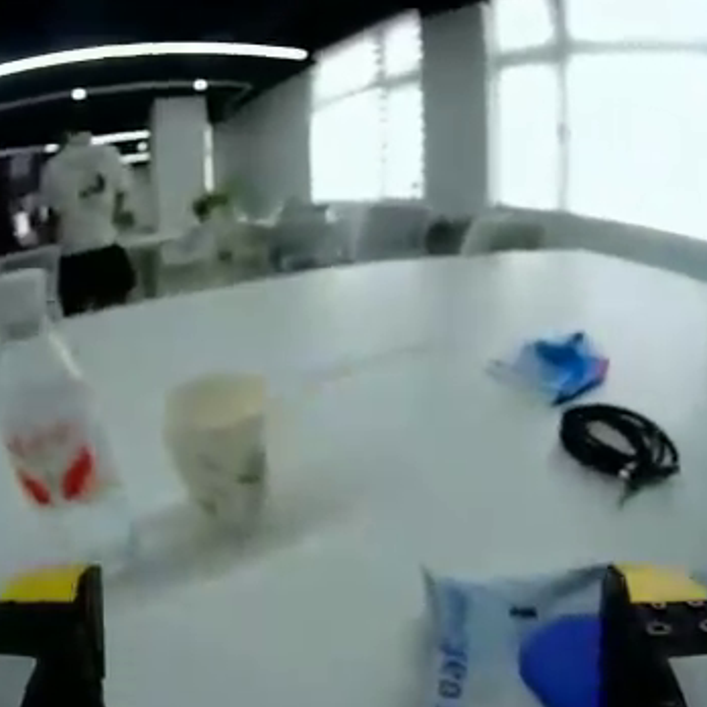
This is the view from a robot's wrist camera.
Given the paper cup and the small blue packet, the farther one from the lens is the small blue packet.
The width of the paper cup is 2 inches.
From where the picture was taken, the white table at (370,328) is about 24 inches away.
